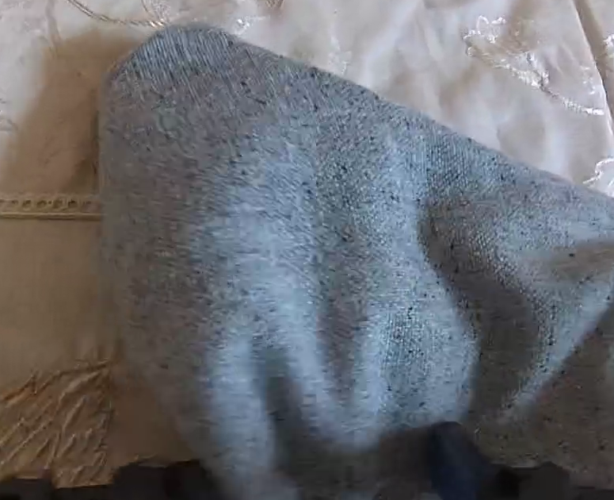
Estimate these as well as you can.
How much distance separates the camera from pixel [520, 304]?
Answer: 5.9 inches
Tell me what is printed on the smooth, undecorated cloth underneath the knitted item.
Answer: The cloth underneath isn't undecorated; it has embroidered patterns and a decorative trim.
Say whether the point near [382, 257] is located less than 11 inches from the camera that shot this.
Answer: yes
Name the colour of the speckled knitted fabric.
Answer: The knitted fabric is grey with dark flecks.
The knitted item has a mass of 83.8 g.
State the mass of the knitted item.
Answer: The knitted item has a mass of 83.8 g.
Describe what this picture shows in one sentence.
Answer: A piece of grey knitted fabric with dark flecks lies rumpled on a shiny cream-coloured cloth with embroidered decoration, with dark shapes along the bottom edge.
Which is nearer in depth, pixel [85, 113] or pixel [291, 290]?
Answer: pixel [291, 290]
